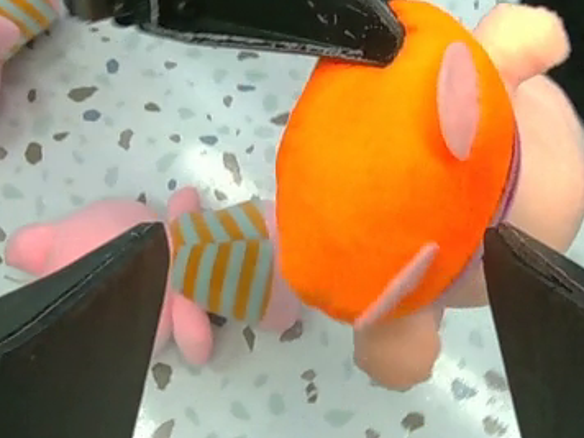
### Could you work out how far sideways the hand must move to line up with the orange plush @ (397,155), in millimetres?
It's 20 millimetres right.

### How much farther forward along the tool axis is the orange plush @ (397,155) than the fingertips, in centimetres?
2.9 centimetres ahead.

